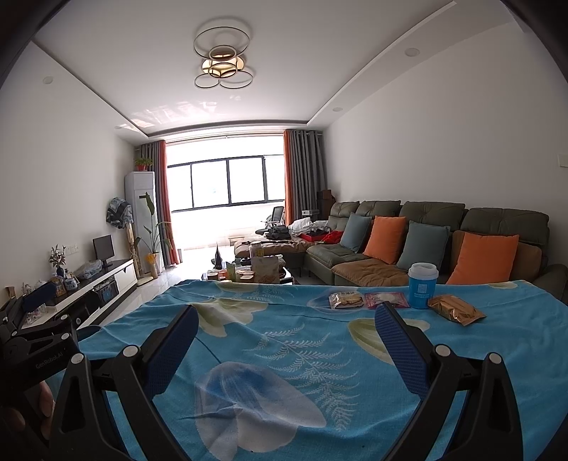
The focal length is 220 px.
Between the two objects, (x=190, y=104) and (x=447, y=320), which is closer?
(x=447, y=320)

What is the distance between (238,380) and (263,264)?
3.419 ft

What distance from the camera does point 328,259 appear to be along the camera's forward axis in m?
1.972

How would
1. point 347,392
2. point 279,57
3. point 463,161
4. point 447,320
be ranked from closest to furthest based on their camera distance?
point 347,392 < point 447,320 < point 463,161 < point 279,57

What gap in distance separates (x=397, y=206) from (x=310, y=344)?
2084 millimetres

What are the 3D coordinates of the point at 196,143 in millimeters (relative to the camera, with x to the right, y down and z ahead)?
(-1809, -2071, 3809)

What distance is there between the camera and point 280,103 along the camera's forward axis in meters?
2.705

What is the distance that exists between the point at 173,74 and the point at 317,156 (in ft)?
9.795

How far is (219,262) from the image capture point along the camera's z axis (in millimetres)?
1755

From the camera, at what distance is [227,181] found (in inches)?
196.34

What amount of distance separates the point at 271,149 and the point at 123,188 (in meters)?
3.374

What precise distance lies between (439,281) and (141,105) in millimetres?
3556

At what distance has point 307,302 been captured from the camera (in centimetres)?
42.1

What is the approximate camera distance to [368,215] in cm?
230.2

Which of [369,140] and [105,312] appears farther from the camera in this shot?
[369,140]

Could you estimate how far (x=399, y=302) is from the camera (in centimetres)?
36.5

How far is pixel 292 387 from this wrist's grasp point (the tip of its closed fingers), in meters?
0.143

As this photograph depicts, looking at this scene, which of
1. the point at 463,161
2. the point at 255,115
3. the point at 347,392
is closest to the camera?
the point at 347,392

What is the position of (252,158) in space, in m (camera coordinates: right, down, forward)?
(-0.827, -2.148, 5.028)

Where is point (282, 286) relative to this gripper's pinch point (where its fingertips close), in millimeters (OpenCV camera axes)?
(-8, 53, 347)

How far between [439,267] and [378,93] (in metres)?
2.208

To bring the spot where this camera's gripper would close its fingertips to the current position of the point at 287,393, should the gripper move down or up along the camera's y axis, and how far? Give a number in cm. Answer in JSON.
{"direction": "down", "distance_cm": 12.3}

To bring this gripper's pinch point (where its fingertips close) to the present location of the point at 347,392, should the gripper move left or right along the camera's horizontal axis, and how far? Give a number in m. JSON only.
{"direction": "right", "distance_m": 0.065}

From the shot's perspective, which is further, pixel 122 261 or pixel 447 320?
pixel 122 261

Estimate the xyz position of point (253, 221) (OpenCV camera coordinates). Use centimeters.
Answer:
(-79.3, -59.7, 526.4)

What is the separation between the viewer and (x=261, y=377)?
22.3 centimetres

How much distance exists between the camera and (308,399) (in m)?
0.185
